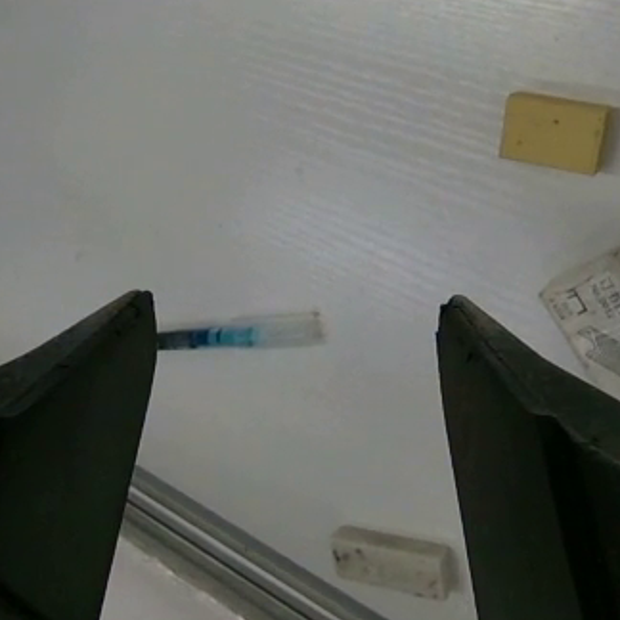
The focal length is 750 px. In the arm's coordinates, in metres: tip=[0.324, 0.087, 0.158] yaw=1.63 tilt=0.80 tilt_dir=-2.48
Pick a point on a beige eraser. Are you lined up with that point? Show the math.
Beige eraser: pixel (550, 132)
Going straight down, the gripper lands at: (511, 188)
Gap right in the image ≈ 0.015 m
Gap up in the image ≈ 0.022 m
Image right, in the arm's axes = (cos(yaw), sin(yaw)) = (cos(1.63), sin(1.63)) = (-0.059, 0.998)
Image up, in the arm's axes = (-sin(yaw), cos(yaw)) = (-0.998, -0.059)
Move = gap right × image right + gap up × image up = 0.015 × (-0.059, 0.998) + 0.022 × (-0.998, -0.059) = (-0.023, 0.014) m
Goal = tip + move = (0.324, 0.087) + (-0.023, 0.014) = (0.301, 0.101) m
Length of the move = √((-0.023)² + 0.014²) = 0.027 m
Lined up (within 0.02 m)? 0.027 ≥ 0.02, so no
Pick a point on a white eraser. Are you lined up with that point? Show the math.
White eraser: pixel (379, 559)
Going straight down, the gripper lands at: (511, 188)
Gap right in the image ≈ -0.048 m
Gap up in the image ≈ -0.171 m
Image right, in the arm's axes = (cos(yaw), sin(yaw)) = (cos(1.63), sin(1.63)) = (-0.059, 0.998)
Image up, in the arm's axes = (-sin(yaw), cos(yaw)) = (-0.998, -0.059)
Move = gap right × image right + gap up × image up = -0.048 × (-0.059, 0.998) + (-0.171) × (-0.998, -0.059) = (0.173, -0.038) m
Goal = tip + move = (0.324, 0.087) + (0.173, -0.038) = (0.497, 0.049) m
Length of the move = √(0.173² + (-0.038)²) = 0.177 m
Lined up (within 0.02 m)? 0.177 ≥ 0.02, so no
